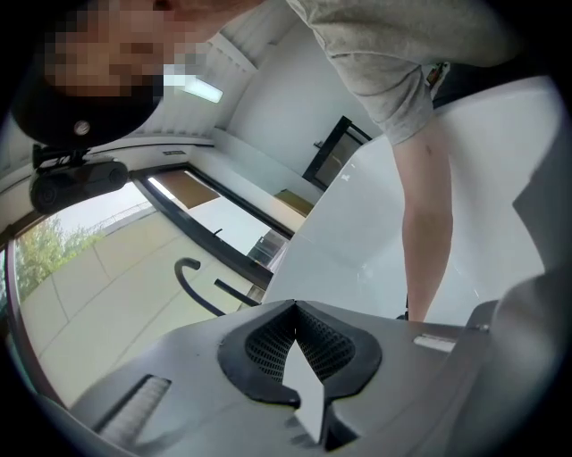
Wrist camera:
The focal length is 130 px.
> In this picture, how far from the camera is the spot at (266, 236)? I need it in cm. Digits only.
156.3
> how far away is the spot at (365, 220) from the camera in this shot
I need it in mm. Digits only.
673
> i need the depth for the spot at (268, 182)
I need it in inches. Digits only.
81.5
